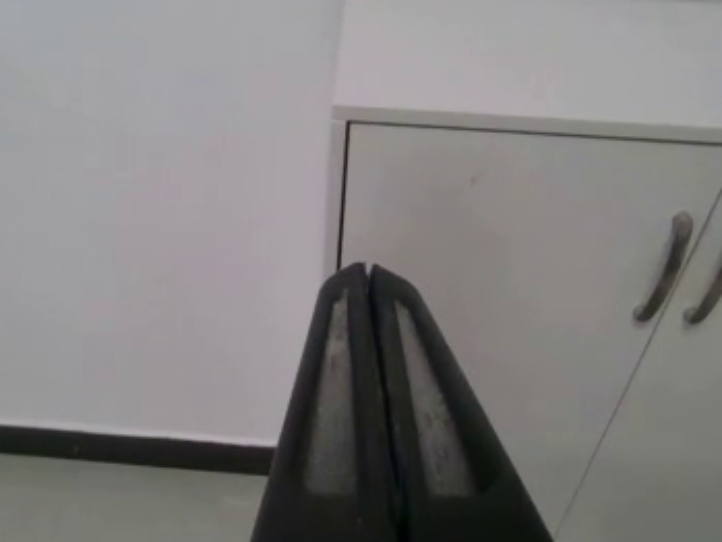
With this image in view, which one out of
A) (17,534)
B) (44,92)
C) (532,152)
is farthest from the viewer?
(17,534)

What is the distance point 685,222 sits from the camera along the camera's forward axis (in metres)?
0.450

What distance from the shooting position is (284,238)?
0.789 m

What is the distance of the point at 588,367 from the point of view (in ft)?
1.765

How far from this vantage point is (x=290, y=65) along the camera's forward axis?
669 millimetres

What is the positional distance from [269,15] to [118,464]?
0.726m

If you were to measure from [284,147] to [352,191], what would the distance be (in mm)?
310

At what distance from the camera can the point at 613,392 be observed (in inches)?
21.91

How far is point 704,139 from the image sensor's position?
0.421 m

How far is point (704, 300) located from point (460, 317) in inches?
6.57

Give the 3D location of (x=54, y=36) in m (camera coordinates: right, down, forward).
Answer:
(-0.296, -0.226, 0.651)

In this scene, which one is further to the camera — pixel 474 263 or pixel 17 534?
pixel 17 534

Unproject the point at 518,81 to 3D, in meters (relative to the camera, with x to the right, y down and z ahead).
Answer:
(0.099, -0.120, 0.451)

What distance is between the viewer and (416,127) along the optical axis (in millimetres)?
408

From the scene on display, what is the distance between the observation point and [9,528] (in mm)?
937

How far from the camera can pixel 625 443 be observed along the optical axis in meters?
0.591

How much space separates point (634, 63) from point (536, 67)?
75 mm

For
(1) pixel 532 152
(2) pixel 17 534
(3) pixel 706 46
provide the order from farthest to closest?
(2) pixel 17 534, (3) pixel 706 46, (1) pixel 532 152

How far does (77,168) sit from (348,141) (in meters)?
0.444

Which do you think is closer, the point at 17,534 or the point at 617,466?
the point at 617,466

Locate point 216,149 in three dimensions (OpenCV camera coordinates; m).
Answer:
(-0.154, -0.128, 0.723)

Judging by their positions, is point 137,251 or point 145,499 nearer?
point 137,251
